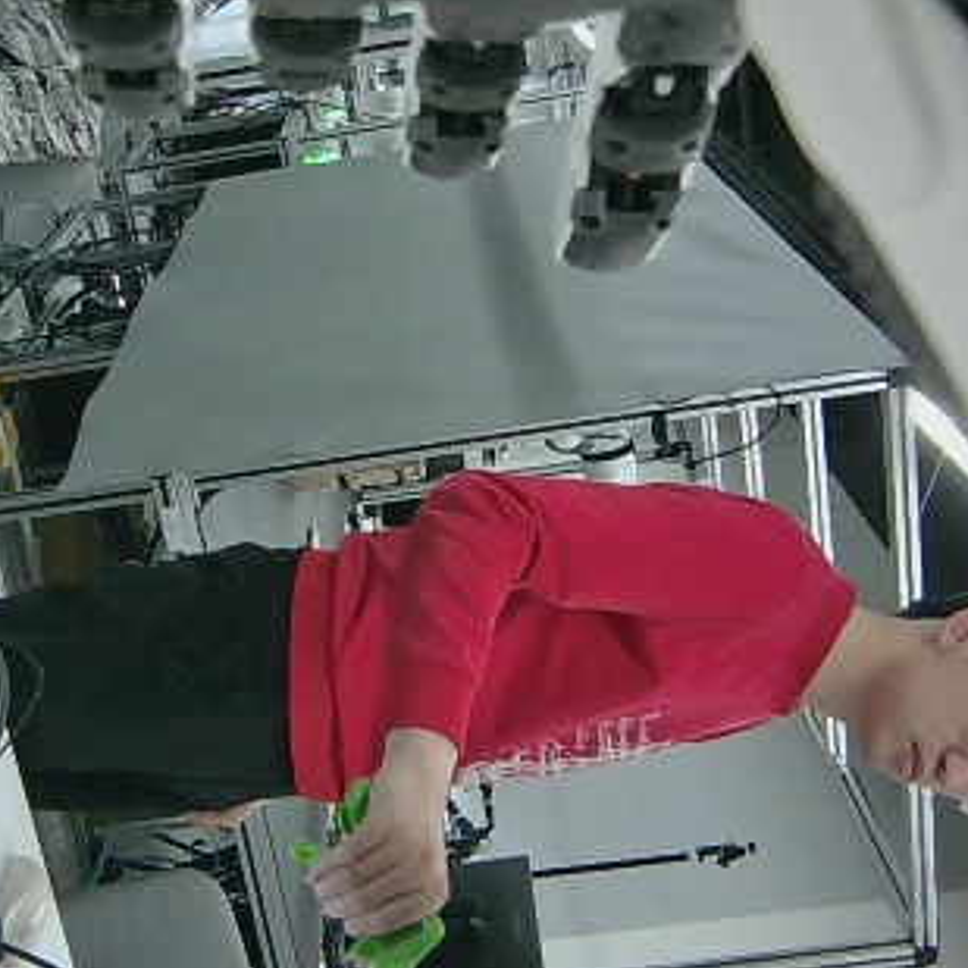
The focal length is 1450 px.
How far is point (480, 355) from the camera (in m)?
2.659
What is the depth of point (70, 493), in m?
2.417
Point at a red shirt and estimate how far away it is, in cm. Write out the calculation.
Pixel: (559, 624)
Endpoints: (292, 647), (846, 581)
Span in pixels = sqrt((846 - 292)^2 + (647 - 581)^2) = 558 px
Actual span ≈ 61.0 cm
Distance from the camera = focal length * actual span / span in pixels = 1450 * 61.0 / 558 = 158.5 cm
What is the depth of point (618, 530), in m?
1.519
